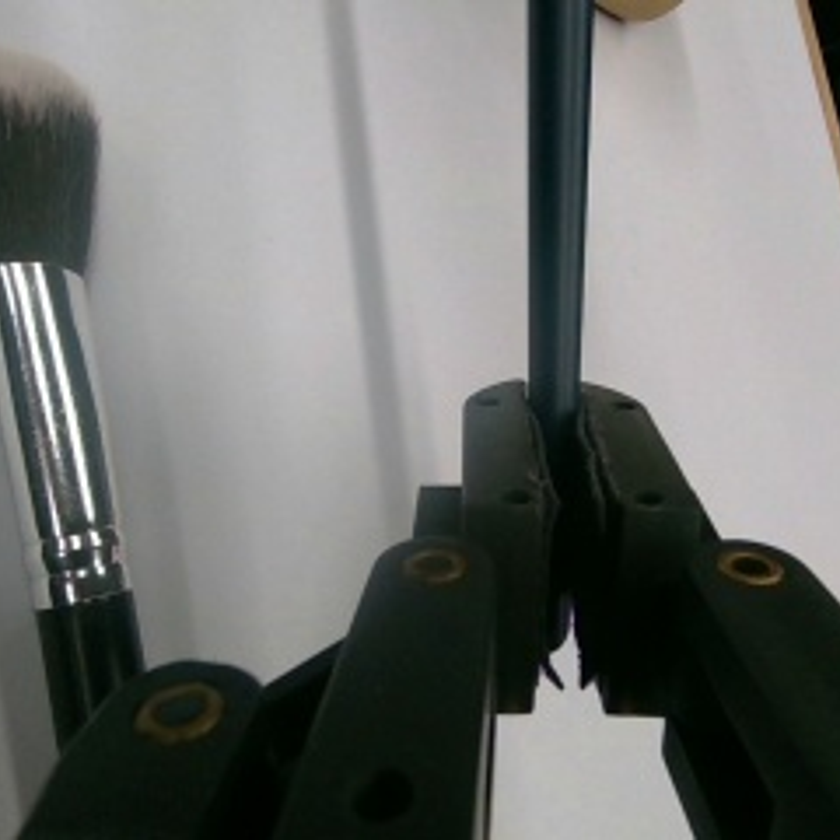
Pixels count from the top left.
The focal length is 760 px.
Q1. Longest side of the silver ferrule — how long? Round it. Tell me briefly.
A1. Around 0.05 meters, longest side.

